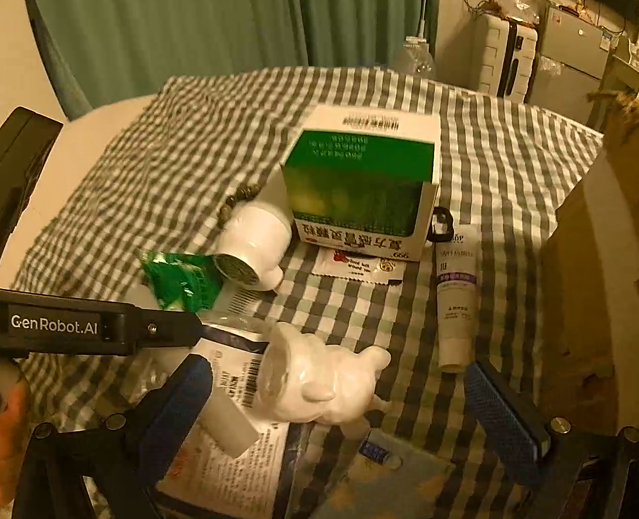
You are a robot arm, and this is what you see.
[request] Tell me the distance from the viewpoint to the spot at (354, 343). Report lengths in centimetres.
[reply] 18 cm.
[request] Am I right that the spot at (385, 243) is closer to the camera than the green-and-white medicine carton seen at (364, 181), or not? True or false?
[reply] False.
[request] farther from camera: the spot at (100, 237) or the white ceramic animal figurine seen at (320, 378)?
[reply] The spot at (100, 237).
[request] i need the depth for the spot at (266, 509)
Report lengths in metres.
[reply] 0.11 m.
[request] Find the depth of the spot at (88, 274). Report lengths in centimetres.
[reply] 24 cm.
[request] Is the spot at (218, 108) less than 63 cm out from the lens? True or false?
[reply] True.
